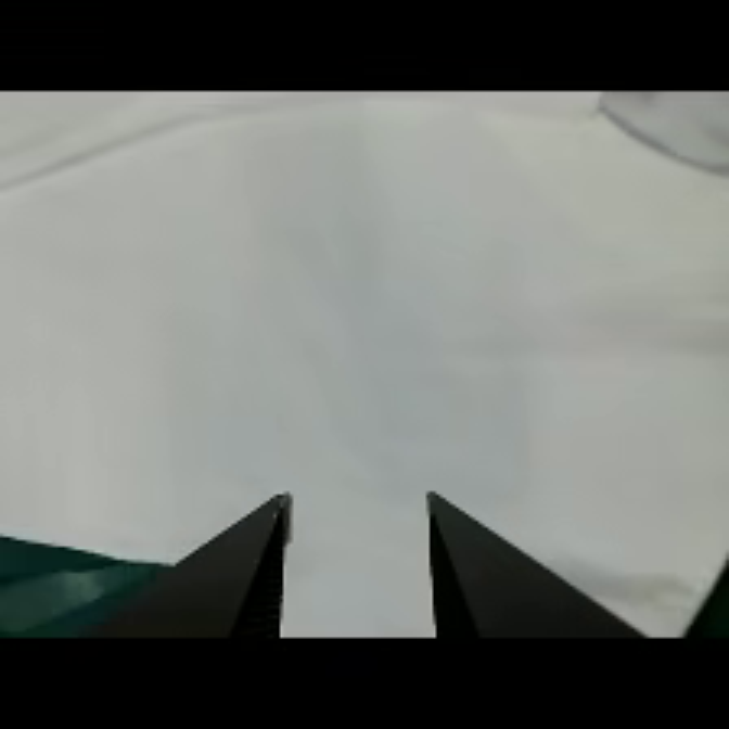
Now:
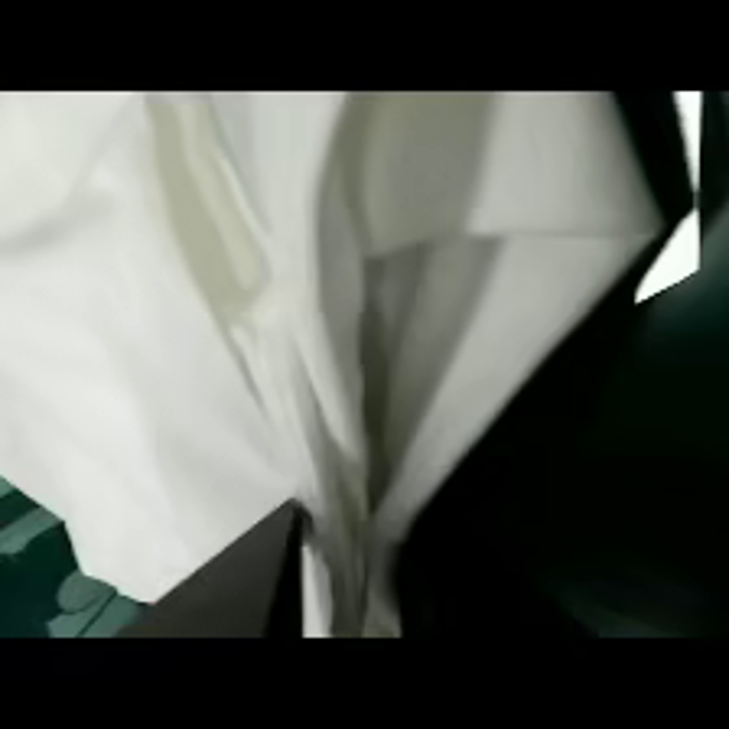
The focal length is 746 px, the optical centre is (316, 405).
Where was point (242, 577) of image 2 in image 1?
on the gripper
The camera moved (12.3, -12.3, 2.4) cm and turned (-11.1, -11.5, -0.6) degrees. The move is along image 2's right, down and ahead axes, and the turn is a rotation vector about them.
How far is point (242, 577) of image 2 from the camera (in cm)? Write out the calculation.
Same point in image 1: it moves with the camera, so can't triangulate
Depth ≈ 12.3 cm
